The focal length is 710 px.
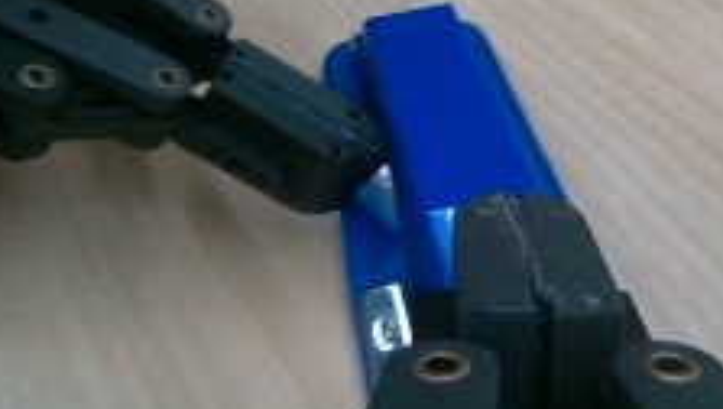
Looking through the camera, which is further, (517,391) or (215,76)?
(215,76)

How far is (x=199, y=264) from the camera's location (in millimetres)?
183

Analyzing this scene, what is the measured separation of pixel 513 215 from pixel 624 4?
15.5cm

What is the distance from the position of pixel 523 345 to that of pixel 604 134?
0.129 metres

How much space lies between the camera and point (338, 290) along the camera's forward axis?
17.2cm

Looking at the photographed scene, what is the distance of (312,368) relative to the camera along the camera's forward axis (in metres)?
0.161

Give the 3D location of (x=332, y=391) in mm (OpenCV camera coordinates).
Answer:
(-6, 42, 158)

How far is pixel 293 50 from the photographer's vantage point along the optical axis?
22.5 cm

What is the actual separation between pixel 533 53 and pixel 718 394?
0.162m

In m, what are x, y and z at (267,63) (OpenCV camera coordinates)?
(-0.019, -0.029, 0.151)

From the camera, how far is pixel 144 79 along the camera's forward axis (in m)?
0.135

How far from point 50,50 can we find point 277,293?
74 millimetres

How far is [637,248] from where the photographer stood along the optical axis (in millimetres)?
167

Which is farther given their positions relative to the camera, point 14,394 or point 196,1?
point 14,394

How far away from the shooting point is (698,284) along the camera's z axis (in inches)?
6.25

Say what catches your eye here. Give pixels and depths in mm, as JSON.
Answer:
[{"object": "stapler", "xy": [445, 124], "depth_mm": 147}]

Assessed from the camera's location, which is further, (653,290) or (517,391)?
(653,290)

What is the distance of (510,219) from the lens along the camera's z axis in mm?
92
